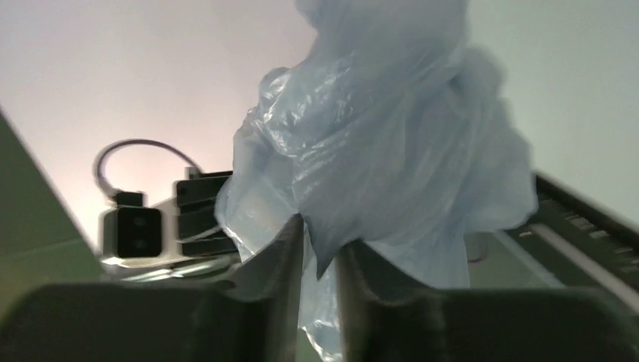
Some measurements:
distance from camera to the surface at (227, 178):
0.257 metres
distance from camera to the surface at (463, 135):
0.134 metres
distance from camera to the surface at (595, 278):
0.413 metres
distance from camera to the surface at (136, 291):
0.033 metres
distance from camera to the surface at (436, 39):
0.129 metres
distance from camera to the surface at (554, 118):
0.422 metres
